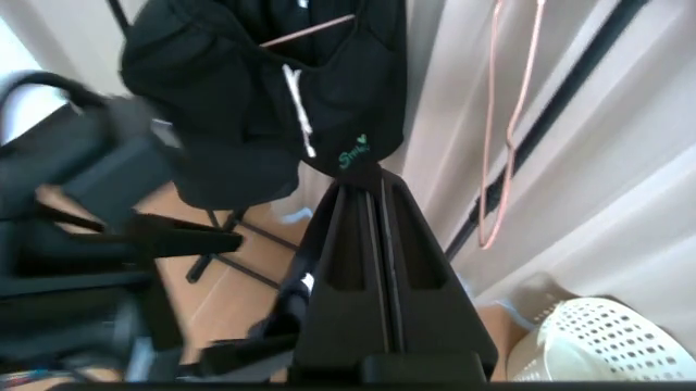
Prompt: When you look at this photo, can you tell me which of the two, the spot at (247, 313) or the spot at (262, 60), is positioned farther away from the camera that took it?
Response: The spot at (247, 313)

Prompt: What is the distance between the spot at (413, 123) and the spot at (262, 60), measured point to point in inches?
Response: Approx. 15.5 inches

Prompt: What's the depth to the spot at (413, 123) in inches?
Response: Approx. 30.0 inches

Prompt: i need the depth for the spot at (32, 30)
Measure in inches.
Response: Approx. 47.6 inches

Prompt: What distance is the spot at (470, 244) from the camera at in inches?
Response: Approx. 44.4 inches

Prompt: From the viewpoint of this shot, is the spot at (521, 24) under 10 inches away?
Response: No

